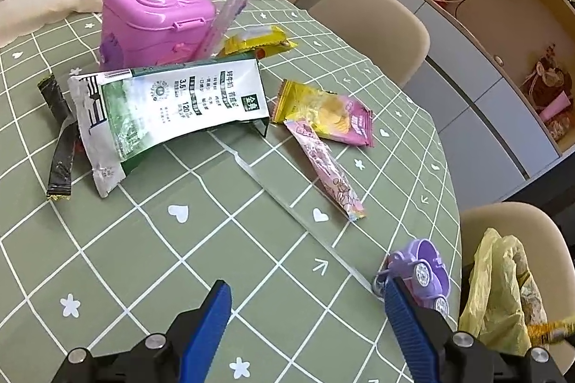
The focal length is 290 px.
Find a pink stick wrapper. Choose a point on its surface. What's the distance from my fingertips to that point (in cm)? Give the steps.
Where the fingertips would meet: at (306, 289), depth ≈ 13.1 cm
Pink stick wrapper: at (331, 172), depth ≈ 26.0 cm
Forward = object depth - fingertip depth = 26.0 - 13.1 = 12.9 cm
Right of the fingertips ≈ 2.3 cm
Down from the fingertips ≈ -7.4 cm
Total distance = √(forward² + right² + down²) = √(12.9² + 2.3² + (-7.4)²) = 15.0 cm
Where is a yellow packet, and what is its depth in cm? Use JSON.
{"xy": [258, 41], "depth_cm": 20.9}
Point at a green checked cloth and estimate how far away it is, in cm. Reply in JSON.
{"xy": [99, 290], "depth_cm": 13.4}
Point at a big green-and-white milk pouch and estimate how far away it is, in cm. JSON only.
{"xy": [169, 112], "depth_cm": 17.6}
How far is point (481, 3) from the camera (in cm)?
85.5
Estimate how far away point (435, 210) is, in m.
0.357
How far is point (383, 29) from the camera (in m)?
0.746
